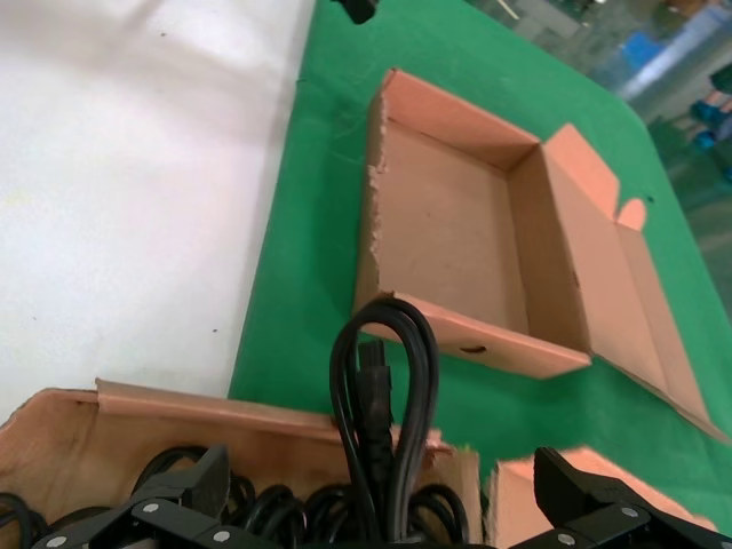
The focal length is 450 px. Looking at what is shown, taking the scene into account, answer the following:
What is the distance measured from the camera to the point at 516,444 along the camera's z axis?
1.066 feet

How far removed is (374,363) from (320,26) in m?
0.400

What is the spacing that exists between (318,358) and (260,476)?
0.257 feet

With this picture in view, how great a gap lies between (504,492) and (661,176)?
62.2 centimetres

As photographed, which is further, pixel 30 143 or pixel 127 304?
pixel 30 143

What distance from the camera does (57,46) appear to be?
1.068ft

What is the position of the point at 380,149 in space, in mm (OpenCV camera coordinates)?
(9, -99, 348)

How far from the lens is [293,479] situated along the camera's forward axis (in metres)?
0.249

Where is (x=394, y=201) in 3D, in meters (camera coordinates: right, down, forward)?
(0.022, -0.065, 0.391)

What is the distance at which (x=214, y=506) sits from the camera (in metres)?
0.134

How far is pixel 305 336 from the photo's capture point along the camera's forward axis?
0.294 metres

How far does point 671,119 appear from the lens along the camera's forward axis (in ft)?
9.861

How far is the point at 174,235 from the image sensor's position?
29.4 centimetres

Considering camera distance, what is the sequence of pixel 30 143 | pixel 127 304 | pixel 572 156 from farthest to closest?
pixel 572 156
pixel 30 143
pixel 127 304

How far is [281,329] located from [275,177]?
0.131 meters

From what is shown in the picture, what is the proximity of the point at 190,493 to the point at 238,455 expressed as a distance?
0.134 m

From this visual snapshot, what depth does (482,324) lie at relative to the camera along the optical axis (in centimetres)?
29.7

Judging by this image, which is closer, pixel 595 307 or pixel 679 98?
pixel 595 307

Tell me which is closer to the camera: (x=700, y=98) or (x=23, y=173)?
(x=23, y=173)

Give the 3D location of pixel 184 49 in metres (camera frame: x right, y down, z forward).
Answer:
(-0.157, -0.194, 0.379)

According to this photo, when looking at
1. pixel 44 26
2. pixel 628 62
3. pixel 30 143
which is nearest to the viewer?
pixel 30 143

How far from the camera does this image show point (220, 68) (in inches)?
15.22

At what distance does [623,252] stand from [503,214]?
7.04 inches
